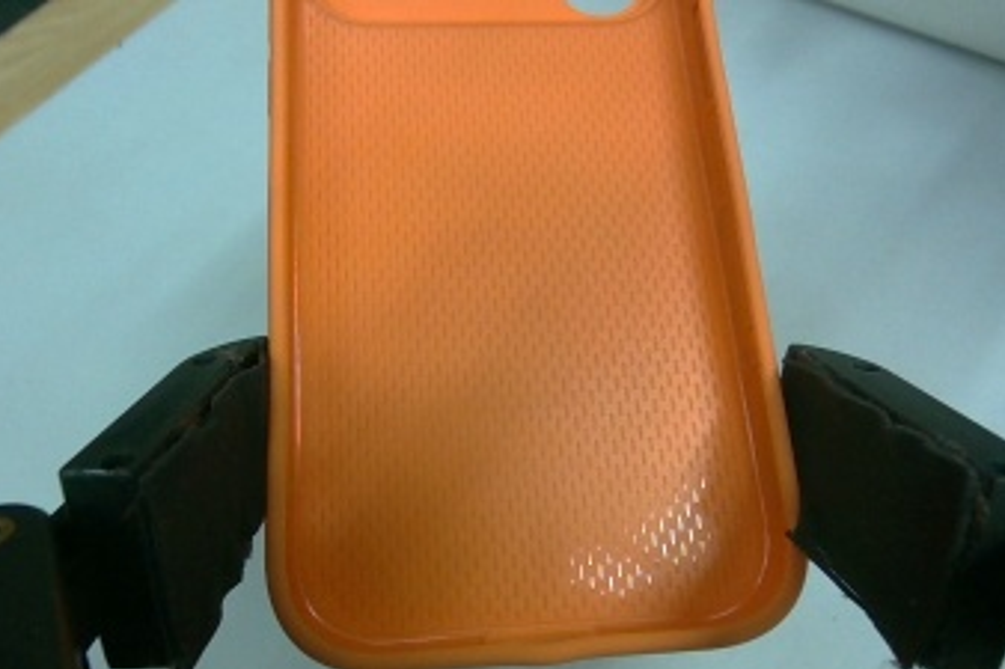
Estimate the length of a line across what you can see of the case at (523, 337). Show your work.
Actual size ~ 6.9 cm
Edge pixels: (272, 337), (768, 337)
Apparent size = 768 - 272 = 496 px
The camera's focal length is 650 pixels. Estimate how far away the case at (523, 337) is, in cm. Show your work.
Distance from the camera = focal length * actual size / apparent size = 650 * 6.9 / 496 = 9.0 cm
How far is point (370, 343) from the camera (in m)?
0.095
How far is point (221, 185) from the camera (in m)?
0.257
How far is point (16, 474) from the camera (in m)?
0.214
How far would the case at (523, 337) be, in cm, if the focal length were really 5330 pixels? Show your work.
Distance from the camera = focal length * actual size / apparent size = 5330 * 6.9 / 496 = 74.1 cm
